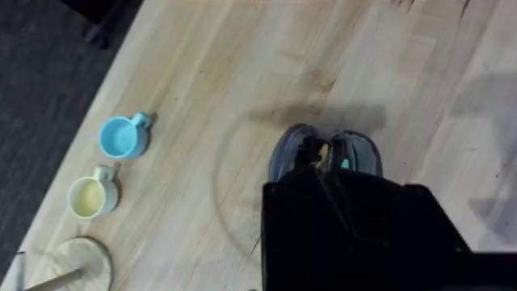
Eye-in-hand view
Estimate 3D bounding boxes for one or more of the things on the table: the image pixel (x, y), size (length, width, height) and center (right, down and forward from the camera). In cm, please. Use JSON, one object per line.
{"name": "white mug", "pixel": [97, 195], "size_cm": [6.3, 6.2, 4.2], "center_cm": [-22.4, 6.6, 40.6]}
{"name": "blue mug", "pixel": [119, 137], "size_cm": [6.9, 5.5, 4.2], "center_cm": [-17.7, -1.1, 40.7]}

